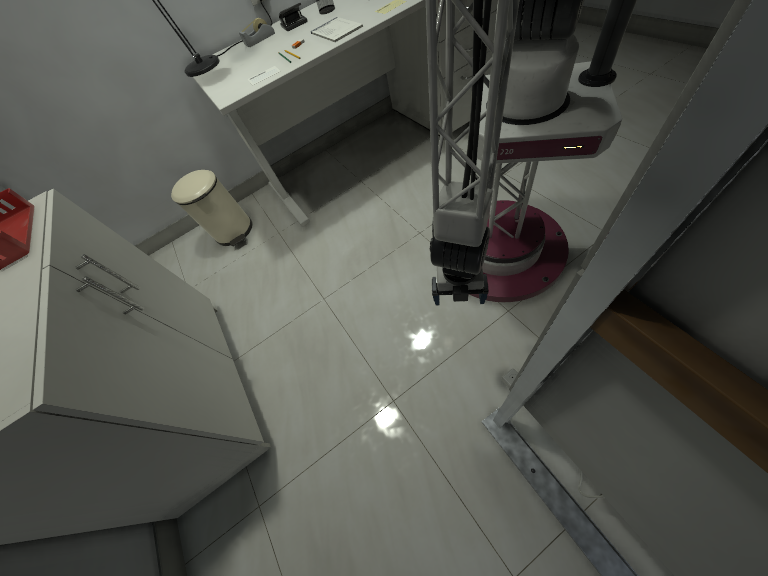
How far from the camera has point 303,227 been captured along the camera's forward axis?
1.797 metres

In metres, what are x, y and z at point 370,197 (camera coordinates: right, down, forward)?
(-0.081, -0.540, 1.811)

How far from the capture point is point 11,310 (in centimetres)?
67.0

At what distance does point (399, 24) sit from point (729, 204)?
200.9 cm

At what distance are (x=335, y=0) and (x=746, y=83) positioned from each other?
200.6cm

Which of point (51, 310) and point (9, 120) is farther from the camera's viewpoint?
point (9, 120)

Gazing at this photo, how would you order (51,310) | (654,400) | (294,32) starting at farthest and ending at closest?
(294,32)
(51,310)
(654,400)

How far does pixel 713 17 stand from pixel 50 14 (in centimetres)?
334.5

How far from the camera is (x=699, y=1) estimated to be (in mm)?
1804

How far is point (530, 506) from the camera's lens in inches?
36.77

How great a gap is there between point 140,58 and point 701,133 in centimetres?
201.9

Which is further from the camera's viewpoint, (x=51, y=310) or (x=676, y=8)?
(x=676, y=8)

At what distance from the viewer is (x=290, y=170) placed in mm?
2123

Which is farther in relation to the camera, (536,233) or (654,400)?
(536,233)

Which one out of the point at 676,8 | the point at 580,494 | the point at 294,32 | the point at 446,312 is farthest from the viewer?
the point at 676,8

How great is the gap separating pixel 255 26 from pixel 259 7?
7.04 inches

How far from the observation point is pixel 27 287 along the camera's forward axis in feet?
2.303

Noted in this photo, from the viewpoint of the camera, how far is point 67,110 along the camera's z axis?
136.5 cm

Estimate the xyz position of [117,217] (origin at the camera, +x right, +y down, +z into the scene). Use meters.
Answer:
(-1.523, -0.403, 1.736)

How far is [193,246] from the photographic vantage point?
1916 mm

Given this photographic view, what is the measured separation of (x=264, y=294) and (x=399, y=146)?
1285mm

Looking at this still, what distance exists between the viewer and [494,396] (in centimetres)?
111.4

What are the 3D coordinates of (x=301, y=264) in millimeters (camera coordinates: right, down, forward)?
(-448, -127, 1648)
